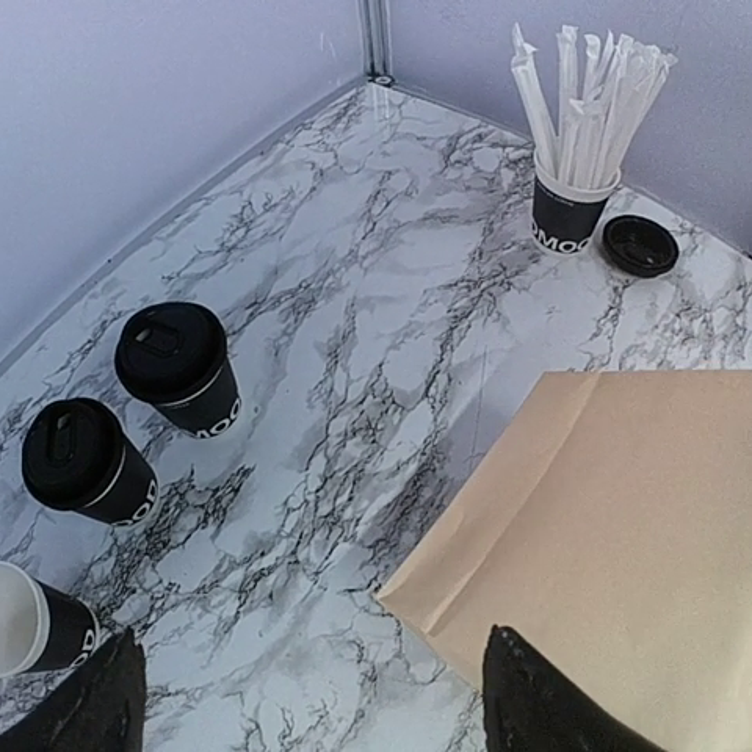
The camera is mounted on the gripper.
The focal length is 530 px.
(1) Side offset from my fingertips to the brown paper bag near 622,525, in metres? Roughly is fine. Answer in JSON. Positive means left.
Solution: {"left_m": -0.16}
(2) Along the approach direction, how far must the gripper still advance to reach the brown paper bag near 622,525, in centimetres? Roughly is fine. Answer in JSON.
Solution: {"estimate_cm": 12}
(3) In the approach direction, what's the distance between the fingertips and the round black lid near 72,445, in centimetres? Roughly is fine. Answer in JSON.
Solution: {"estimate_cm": 24}
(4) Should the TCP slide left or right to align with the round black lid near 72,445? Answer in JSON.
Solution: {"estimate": "left"}
